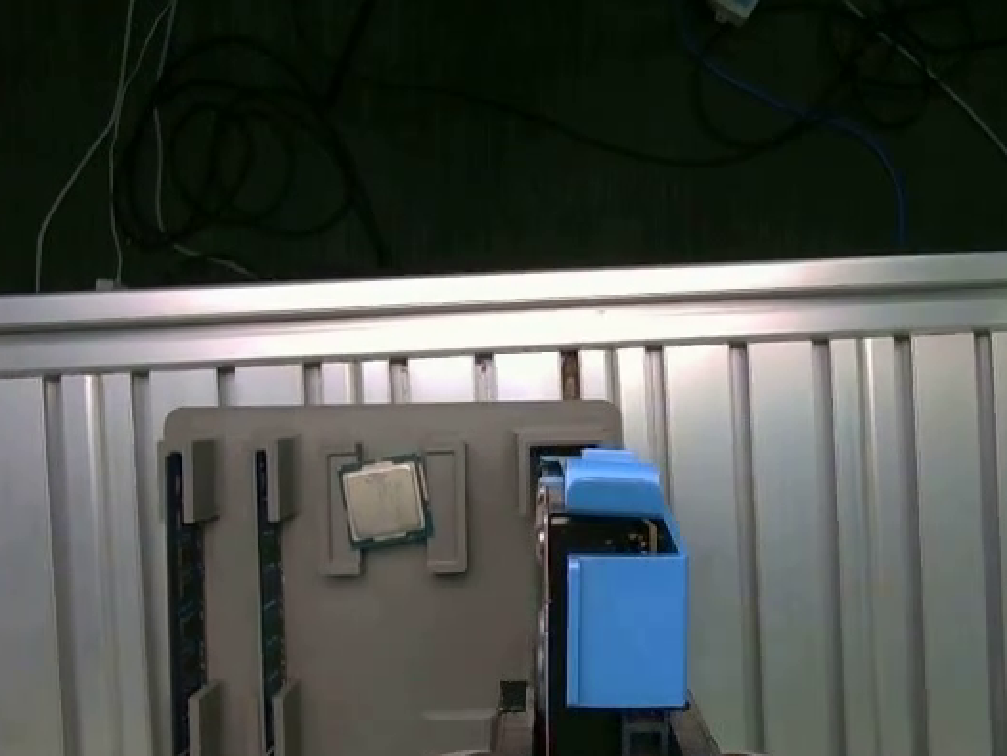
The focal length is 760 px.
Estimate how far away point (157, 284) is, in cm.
117.7
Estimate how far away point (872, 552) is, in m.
0.361
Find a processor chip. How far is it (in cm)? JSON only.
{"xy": [385, 490], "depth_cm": 33.1}
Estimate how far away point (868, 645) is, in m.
0.361
